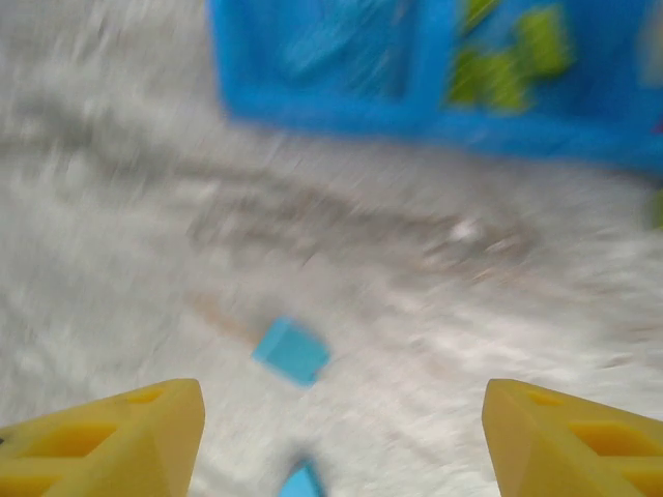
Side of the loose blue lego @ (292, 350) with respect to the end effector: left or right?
left
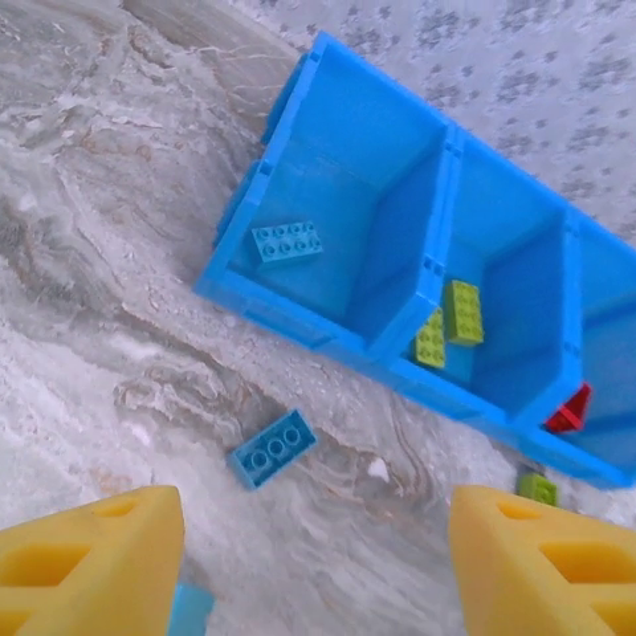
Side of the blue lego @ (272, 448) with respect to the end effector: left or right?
left
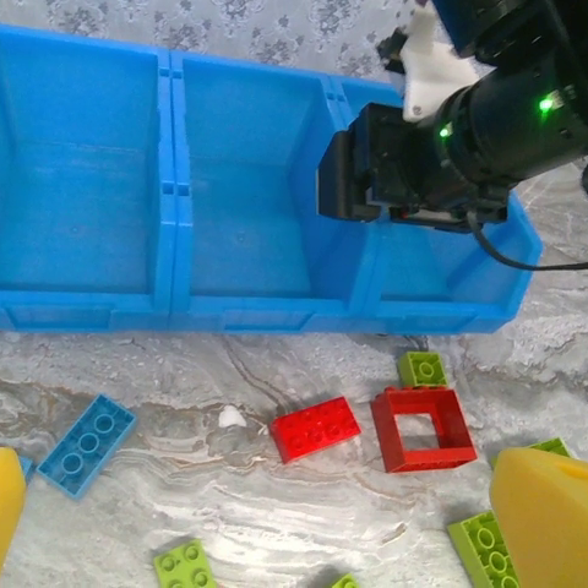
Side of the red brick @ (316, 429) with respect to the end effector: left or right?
right
